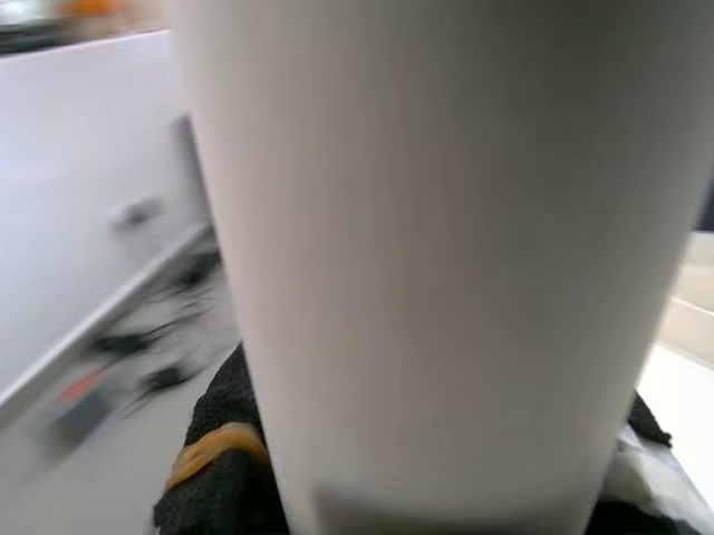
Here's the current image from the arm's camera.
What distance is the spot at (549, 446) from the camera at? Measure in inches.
2.1 in
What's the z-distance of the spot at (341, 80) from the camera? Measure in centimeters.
4.0 cm
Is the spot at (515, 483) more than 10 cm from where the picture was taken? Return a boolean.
false
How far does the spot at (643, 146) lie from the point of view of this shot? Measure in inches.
1.7 in
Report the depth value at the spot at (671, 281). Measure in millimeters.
52 mm
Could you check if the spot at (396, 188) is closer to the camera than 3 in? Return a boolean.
true
